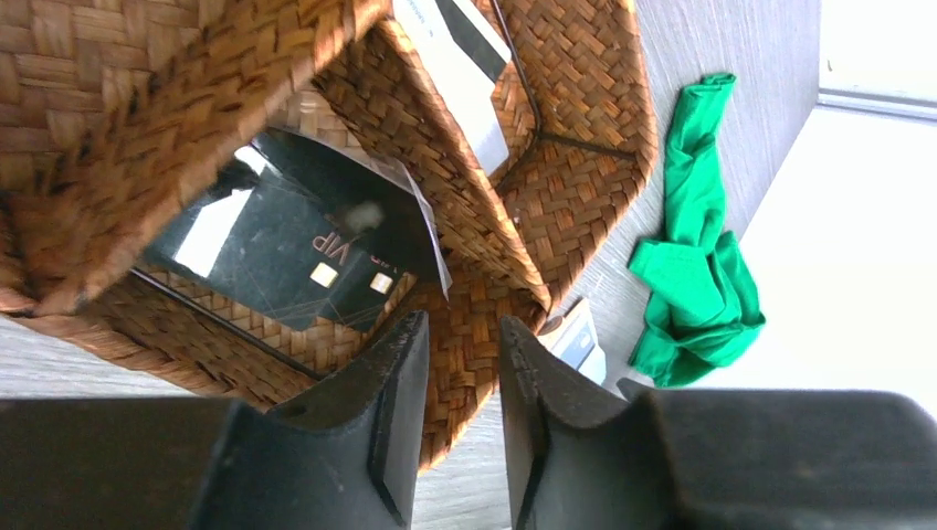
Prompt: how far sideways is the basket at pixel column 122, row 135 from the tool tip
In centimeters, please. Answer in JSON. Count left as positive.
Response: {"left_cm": 9.1}

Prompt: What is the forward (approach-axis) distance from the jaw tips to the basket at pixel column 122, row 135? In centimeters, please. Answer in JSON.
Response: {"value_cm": 2.7}

